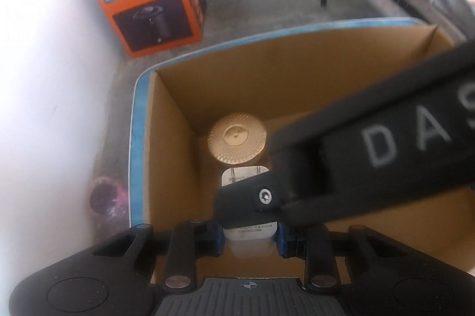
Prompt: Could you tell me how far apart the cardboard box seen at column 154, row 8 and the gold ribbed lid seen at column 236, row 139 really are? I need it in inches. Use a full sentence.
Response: As the crow flies, the cardboard box seen at column 154, row 8 to the gold ribbed lid seen at column 236, row 139 is 40.9 inches.

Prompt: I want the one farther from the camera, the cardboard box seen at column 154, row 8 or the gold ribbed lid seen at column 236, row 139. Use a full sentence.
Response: Checking the cardboard box seen at column 154, row 8 against the gold ribbed lid seen at column 236, row 139, the farther from the camera turns out to be the cardboard box.

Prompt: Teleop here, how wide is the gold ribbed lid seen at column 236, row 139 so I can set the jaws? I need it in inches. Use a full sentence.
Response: To grasp the gold ribbed lid seen at column 236, row 139, the gripper must open about 2.2 inches.

